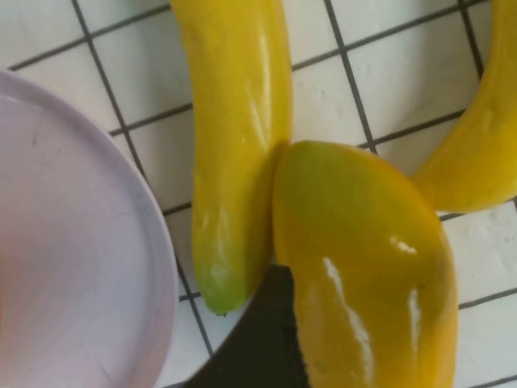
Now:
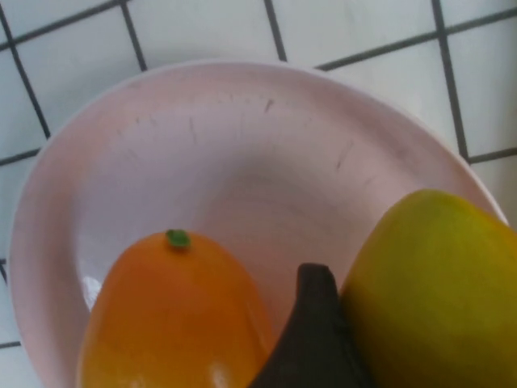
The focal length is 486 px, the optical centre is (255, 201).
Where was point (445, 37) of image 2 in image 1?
[93, 40]
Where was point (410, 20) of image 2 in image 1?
[66, 30]
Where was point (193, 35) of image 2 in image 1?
out of view
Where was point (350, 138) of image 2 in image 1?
[35, 121]
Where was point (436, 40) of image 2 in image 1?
[86, 44]
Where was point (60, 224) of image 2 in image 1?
out of view
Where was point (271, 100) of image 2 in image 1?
out of view
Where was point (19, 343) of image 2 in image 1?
out of view
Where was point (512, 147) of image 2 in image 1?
[154, 119]
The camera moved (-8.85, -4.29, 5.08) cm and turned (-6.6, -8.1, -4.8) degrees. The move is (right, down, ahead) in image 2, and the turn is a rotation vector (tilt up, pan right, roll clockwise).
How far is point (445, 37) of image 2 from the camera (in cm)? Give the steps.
Same point in image 1: (93, 40)
Lens distortion: small
Corrected for the turn = (93, 40) rotated by (6.6, 8.1, 4.8) degrees = (177, -28)
Disparity in x = 177 - 445 = -268 px
Pixels from centre = 177 - 255 = -78 px
Depth = (focal length * move right - pixels from centre * move ahead) / disparity = (486 * (-8.85) - (-78) * 5.08) / (-268) = (-4301.1 - (-396.24)) / (-268) = -3904.86 / (-268) = 14.6 cm
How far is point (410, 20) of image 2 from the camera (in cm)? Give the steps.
Same point in image 1: (66, 30)
Lens distortion: small
Corrected for the turn = (66, 30) rotated by (6.6, 8.1, 4.8) degrees = (151, -40)
Disparity in x = 151 - 410 = -259 px
Pixels from centre = 151 - 255 = -104 px
Depth = (focal length * move right - pixels from centre * move ahead) / disparity = (486 * (-8.85) - (-104) * 5.08) / (-259) = (-4301.1 - (-528.32)) / (-259) = -3772.78 / (-259) = 14.6 cm
